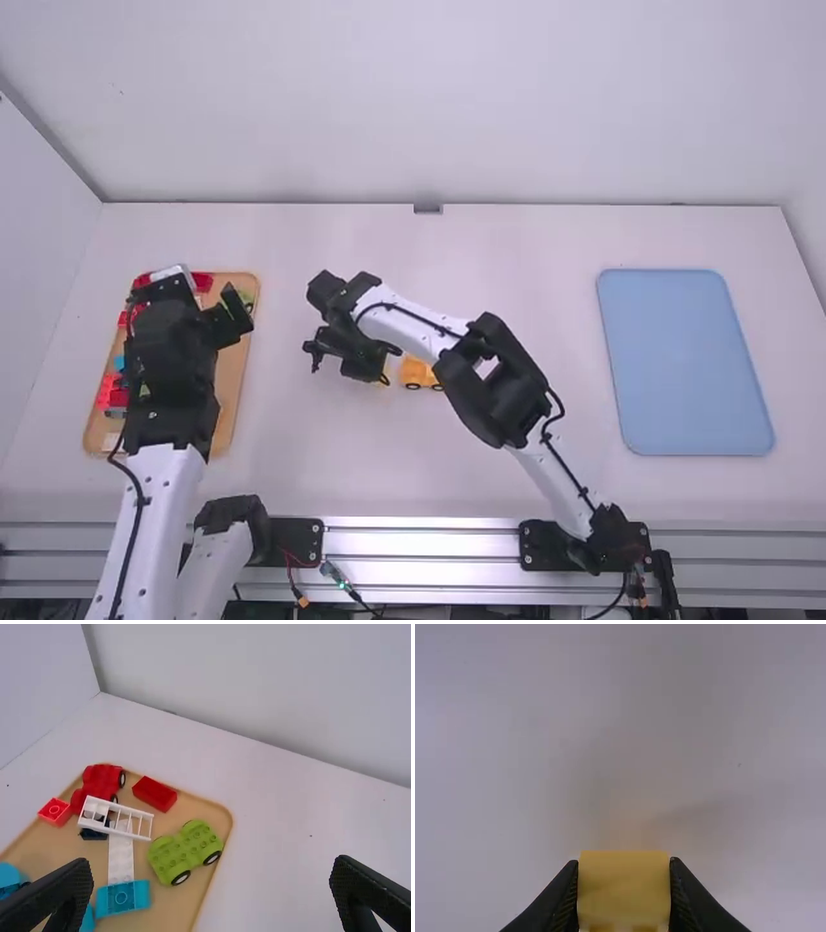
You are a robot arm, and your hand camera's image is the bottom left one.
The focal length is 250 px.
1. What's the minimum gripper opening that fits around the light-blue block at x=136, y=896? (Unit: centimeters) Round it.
3
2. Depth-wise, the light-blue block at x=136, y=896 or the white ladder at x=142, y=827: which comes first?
light-blue block
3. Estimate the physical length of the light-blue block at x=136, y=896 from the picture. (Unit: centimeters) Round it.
6
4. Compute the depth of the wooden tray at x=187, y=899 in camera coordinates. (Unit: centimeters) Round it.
32
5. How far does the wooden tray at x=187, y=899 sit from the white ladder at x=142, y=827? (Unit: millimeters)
119
